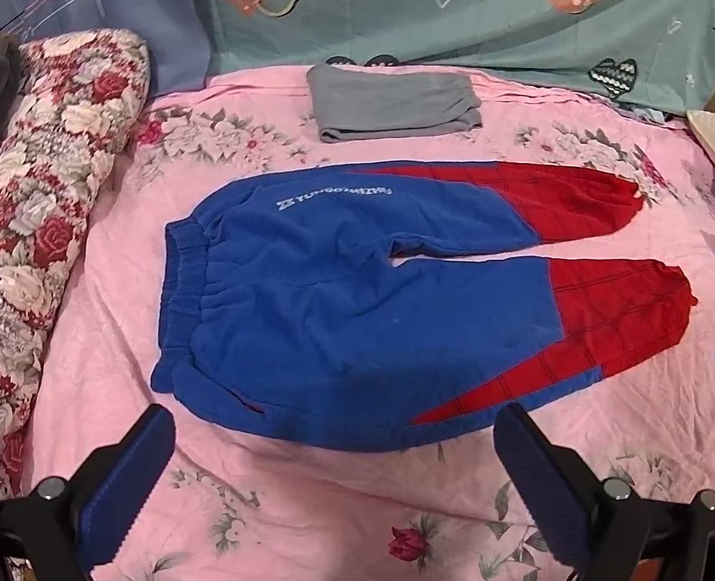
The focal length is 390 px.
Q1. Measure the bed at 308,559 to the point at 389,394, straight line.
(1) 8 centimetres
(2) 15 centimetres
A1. (2)

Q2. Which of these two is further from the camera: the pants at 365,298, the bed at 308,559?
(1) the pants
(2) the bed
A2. (1)

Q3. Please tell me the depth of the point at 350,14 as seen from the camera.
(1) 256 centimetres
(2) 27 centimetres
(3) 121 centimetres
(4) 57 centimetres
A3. (4)

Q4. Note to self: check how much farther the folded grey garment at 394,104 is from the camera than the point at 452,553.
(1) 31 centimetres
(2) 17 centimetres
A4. (1)

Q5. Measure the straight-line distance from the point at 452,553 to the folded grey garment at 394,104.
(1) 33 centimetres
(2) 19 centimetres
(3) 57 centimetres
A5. (3)

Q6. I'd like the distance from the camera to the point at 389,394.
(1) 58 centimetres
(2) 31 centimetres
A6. (2)

